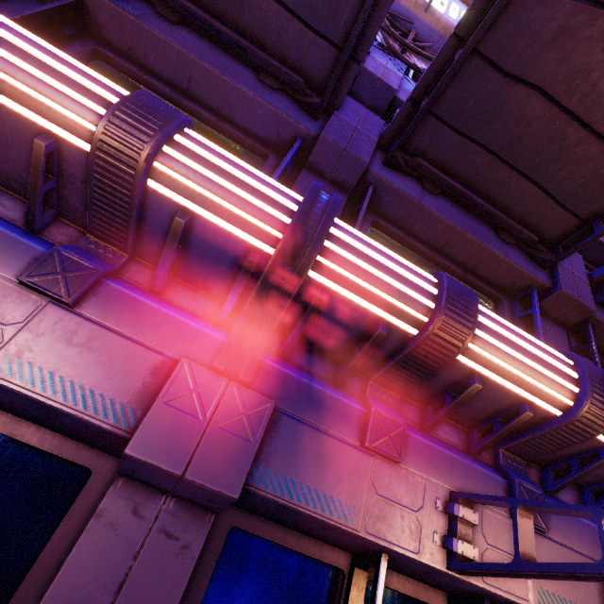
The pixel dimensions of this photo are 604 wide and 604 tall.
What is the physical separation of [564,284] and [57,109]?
24.5 feet

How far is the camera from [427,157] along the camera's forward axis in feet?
17.1

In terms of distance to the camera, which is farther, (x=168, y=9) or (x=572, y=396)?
(x=168, y=9)

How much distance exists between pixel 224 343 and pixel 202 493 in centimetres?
117

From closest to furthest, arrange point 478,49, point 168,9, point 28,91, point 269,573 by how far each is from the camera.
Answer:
point 28,91
point 269,573
point 478,49
point 168,9

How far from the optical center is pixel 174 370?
2396 mm

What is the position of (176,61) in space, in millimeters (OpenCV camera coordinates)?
(-1900, -3622, 4555)

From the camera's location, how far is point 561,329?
5820 millimetres

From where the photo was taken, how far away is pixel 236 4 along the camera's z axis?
14.6ft

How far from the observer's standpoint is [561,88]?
411 centimetres

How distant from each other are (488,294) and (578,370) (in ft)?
9.19

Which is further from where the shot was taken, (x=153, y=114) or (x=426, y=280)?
(x=426, y=280)

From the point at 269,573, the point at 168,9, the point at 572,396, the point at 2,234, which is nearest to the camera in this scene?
the point at 2,234

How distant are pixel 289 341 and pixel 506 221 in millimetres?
4875

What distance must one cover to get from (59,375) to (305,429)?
1972 millimetres

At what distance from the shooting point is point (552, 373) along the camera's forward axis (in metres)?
3.05

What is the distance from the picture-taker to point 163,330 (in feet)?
8.56

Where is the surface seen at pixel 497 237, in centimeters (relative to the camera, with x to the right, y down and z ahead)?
(362, -120, 559)

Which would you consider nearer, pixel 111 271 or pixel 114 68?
pixel 111 271

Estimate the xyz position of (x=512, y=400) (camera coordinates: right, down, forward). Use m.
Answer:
(2.22, 1.04, 3.18)

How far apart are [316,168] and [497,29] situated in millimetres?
2842

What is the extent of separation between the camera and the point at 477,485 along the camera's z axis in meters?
3.13

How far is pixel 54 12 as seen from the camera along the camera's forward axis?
405 cm
